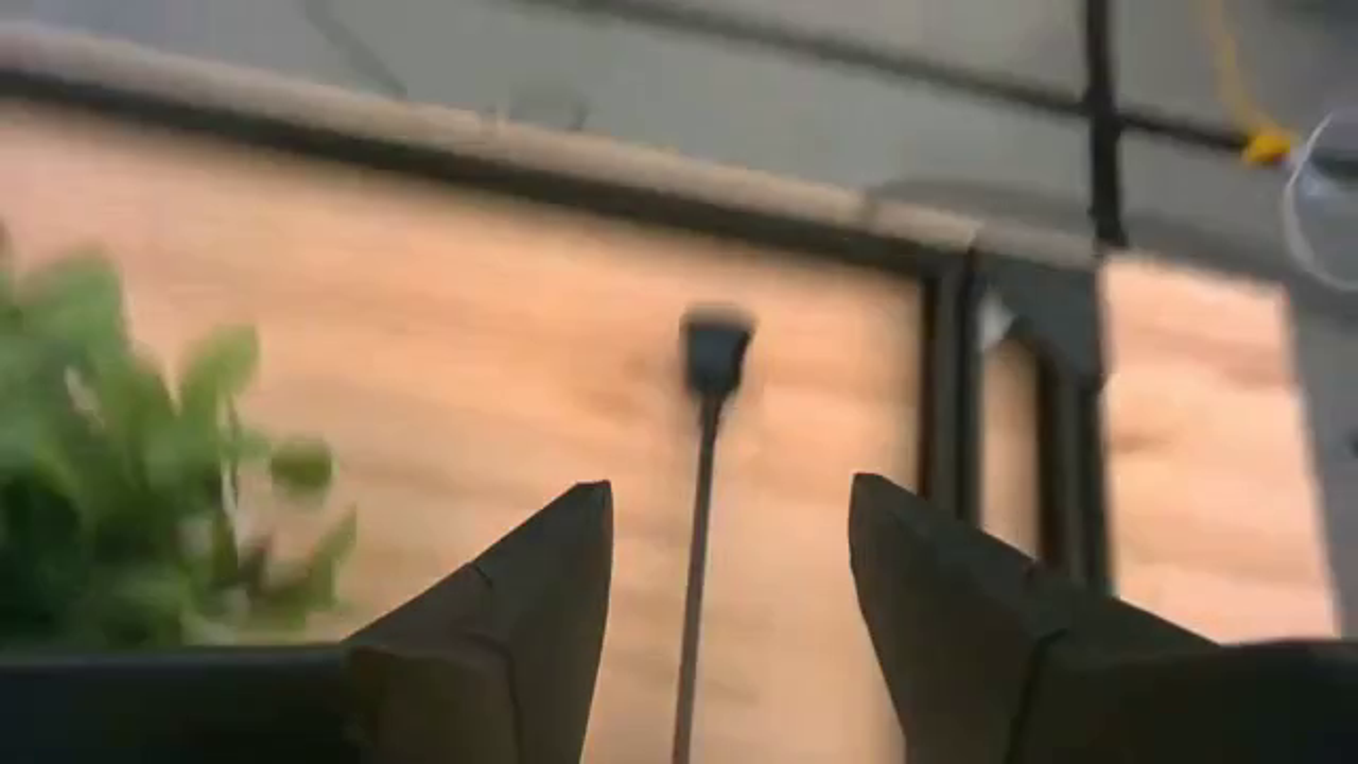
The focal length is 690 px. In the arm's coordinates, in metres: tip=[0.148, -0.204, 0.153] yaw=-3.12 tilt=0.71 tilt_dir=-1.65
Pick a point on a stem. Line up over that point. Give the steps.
Stem: at (697, 574)
Going straight down, the gripper lands at: (665, 581)
Gap right in the image ≈ 0.012 m
Gap up in the image ≈ 0.004 m
Image right, in the arm's axes = (cos(yaw), sin(yaw)) = (cos(-3.12), sin(-3.12)) = (-1.000, -0.022)
Image up, in the arm's axes = (-sin(yaw), cos(yaw)) = (0.022, -1.000)
Move = gap right * image right + gap up * image up = 0.012 * (-1.000, -0.022) + 0.004 * (0.022, -1.000) = (-0.012, -0.004) m
Goal = tip + move = (0.148, -0.204) + (-0.012, -0.004) = (0.136, -0.208) m
Distance to move = sqrt((-0.012)^2 + (-0.004)^2) = 0.013 m
Lined up to begin with (within 0.02 m)? 0.013 < 0.02, so yes
